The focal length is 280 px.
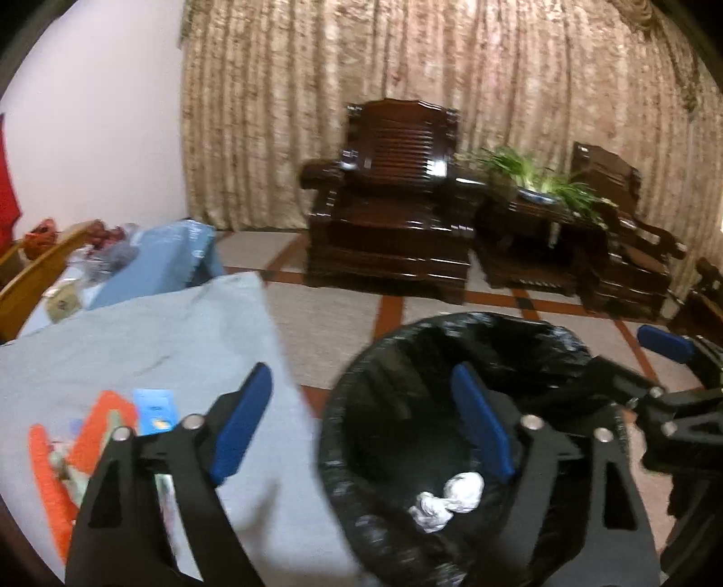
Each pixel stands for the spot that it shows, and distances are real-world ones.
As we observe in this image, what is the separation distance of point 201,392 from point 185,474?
27.9 cm

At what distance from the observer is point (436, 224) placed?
1220 millimetres

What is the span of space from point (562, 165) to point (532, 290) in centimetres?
99.4

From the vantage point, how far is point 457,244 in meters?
1.177

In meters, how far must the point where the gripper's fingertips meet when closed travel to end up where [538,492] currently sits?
0.096

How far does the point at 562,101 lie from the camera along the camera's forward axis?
3.913 ft

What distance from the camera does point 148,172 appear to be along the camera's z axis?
1540 mm

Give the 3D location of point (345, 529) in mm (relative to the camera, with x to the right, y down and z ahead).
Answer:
(-13, 164, 145)

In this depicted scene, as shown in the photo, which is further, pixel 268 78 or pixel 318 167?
pixel 268 78

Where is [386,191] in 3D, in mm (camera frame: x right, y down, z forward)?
(140, -653, 1633)

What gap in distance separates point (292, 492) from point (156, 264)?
0.684 m

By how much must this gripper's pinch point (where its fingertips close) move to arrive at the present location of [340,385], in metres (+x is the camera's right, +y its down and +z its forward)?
(-0.023, 0.055, 0.142)

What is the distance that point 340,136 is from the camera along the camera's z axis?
170.1 centimetres

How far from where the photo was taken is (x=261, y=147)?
72.30 inches

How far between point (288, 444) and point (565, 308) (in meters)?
1.611

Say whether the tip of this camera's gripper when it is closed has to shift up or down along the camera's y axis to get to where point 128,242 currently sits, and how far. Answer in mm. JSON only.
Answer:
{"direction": "up", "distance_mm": 193}

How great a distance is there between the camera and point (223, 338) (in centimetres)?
35.1

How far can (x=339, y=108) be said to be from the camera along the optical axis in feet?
5.228

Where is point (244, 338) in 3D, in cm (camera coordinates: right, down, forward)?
(-15.9, 5.5, 34.4)

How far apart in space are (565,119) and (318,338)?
214.8 cm

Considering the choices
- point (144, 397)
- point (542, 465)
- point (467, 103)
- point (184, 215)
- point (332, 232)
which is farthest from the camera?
point (184, 215)

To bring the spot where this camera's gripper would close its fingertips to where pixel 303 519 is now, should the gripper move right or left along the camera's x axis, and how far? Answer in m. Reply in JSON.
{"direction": "left", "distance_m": 0.046}

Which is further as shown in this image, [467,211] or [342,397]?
[467,211]

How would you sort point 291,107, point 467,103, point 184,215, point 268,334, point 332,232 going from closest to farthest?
point 268,334
point 332,232
point 467,103
point 291,107
point 184,215

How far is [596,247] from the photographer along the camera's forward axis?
117.7 centimetres

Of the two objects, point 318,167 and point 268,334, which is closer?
point 268,334

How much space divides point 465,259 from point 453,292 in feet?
0.562
